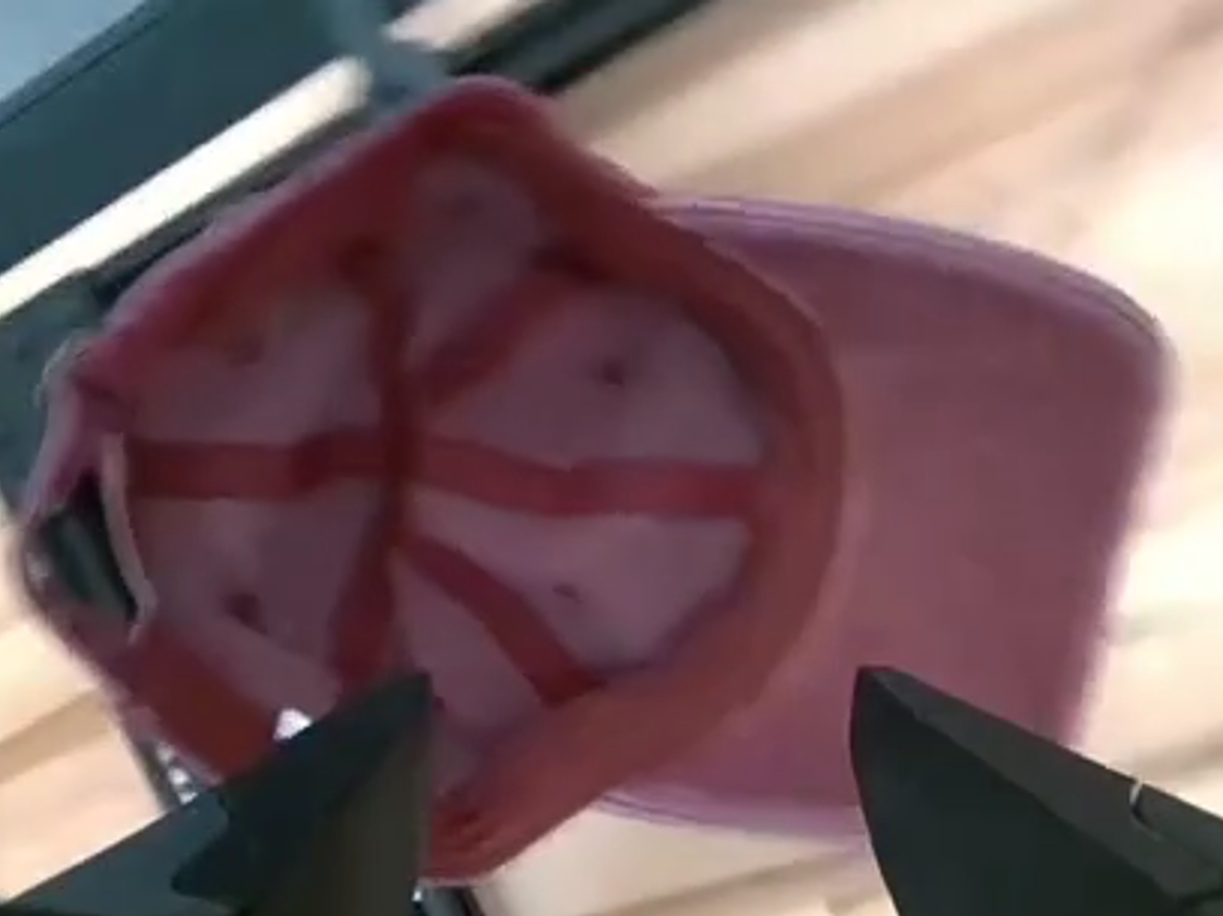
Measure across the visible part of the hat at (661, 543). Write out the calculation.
True size ≈ 27.8 cm
Endpoints: (75, 353), (1087, 681)
Apparent size = √((1087 - 75)² + (681 - 353)²) = 1064 px
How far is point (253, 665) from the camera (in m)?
0.28
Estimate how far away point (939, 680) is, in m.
0.28
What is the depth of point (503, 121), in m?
0.22
